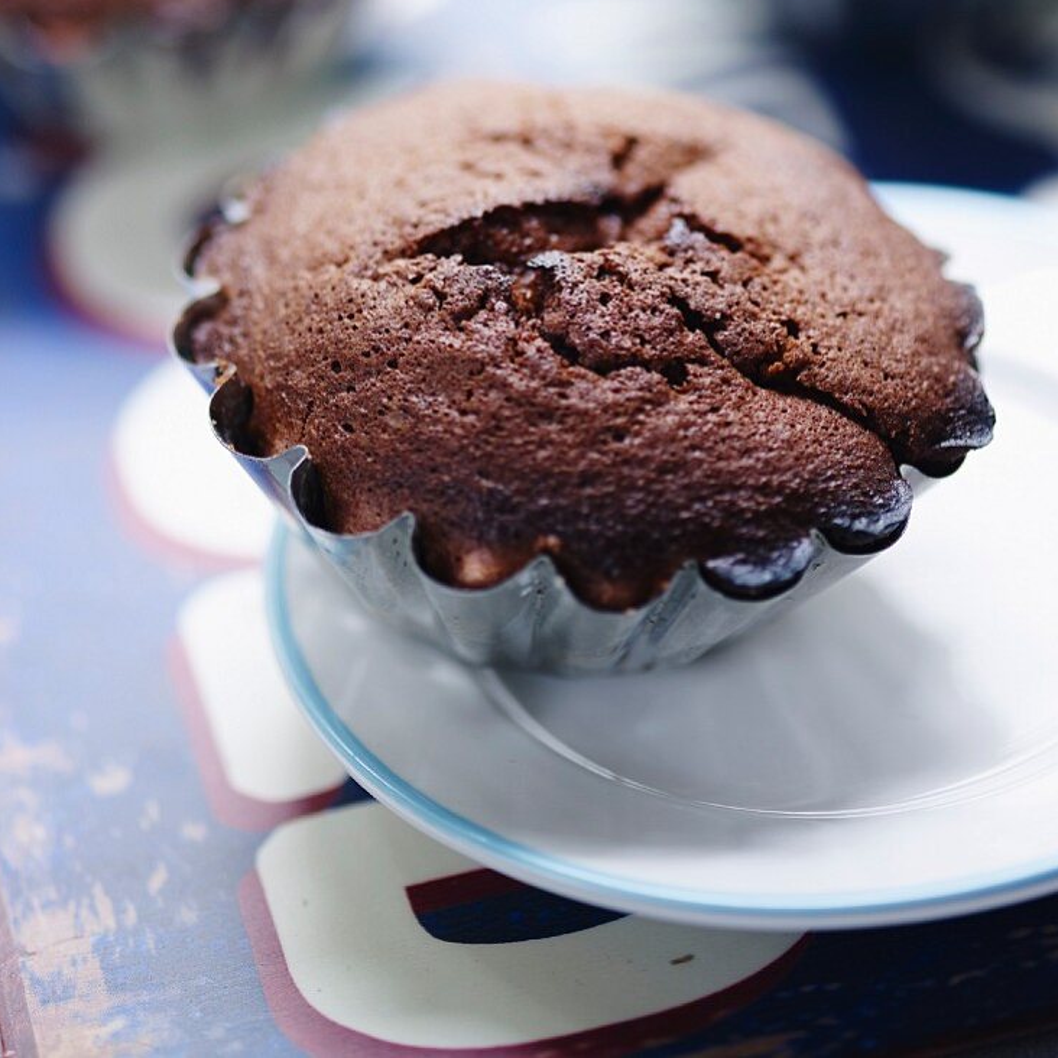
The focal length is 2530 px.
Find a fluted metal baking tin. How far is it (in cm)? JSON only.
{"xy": [516, 600], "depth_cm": 24.1}
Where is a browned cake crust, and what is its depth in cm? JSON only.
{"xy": [594, 338], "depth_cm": 25.2}
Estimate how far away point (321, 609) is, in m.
0.266
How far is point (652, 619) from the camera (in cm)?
24.3
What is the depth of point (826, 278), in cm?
26.3
